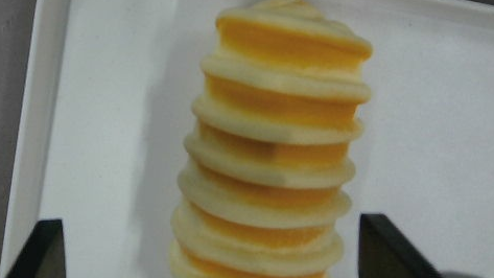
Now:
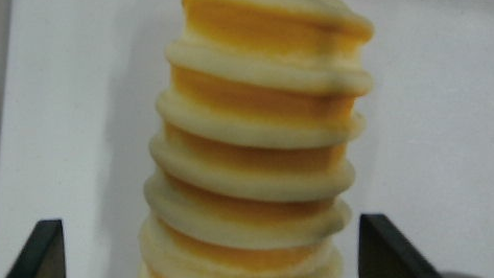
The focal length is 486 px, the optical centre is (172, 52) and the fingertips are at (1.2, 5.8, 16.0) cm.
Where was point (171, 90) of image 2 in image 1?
[206, 96]
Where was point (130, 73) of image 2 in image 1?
[165, 82]
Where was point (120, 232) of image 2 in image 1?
[150, 221]
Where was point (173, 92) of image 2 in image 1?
[208, 97]
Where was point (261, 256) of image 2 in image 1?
[279, 235]
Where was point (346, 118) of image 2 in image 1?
[349, 121]
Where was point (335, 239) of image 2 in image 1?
[339, 223]
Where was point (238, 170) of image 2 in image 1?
[262, 162]
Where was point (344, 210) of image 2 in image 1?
[345, 199]
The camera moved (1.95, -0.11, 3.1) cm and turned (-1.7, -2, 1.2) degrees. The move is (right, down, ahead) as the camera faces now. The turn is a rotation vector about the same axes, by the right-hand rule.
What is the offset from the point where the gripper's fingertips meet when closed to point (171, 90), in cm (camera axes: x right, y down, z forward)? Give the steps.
Same point in image 1: (206, 96)
Lens distortion: small
Without the rotation = (206, 96) rotated by (1.7, 2, -1.2) degrees = (224, 81)
Parallax in x = 224 - 171 = 53 px
Pixels from centre = 224 - 172 = 52 px
Depth = (focal length * move right - pixels from centre * move ahead) / parallax = (486 * 1.95 - 52 * 3.1) / 53 = (947.7 - 161.2) / 53 = 786.5 / 53 = 14.8 cm
Right of the camera = (x - centre x) * depth / focal length = (171 - 172) * 14.8 / 486 = 0.0 cm
Down from the camera = (y - centre y) * depth / focal length = (90 - 52) * 14.8 / 486 = 1.2 cm
Offset = (right, down, depth) - fingertips = (0.0, 1.2, 14.8) - (1.2, 5.8, 16.0) = (-1.2, -4.6, -1.2) cm
Between the fingers? no
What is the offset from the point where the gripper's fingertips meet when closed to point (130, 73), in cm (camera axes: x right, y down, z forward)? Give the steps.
Same point in image 1: (165, 82)
Lens distortion: small
Without the rotation = (165, 82) rotated by (1.7, 2, -1.2) degrees = (182, 68)
Parallax in x = 182 - 130 = 52 px
Pixels from centre = 182 - 172 = 10 px
Depth = (focal length * move right - pixels from centre * move ahead) / parallax = (486 * 1.95 - 10 * 3.1) / 52 = (947.7 - 31) / 52 = 916.7 / 52 = 17.6 cm
Right of the camera = (x - centre x) * depth / focal length = (130 - 172) * 17.6 / 486 = -1.5 cm
Down from the camera = (y - centre y) * depth / focal length = (73 - 52) * 17.6 / 486 = 0.8 cm
Offset = (right, down, depth) - fingertips = (-1.5, 0.8, 17.6) - (1.2, 5.8, 16.0) = (-2.7, -5.0, 1.6) cm
Between the fingers? no
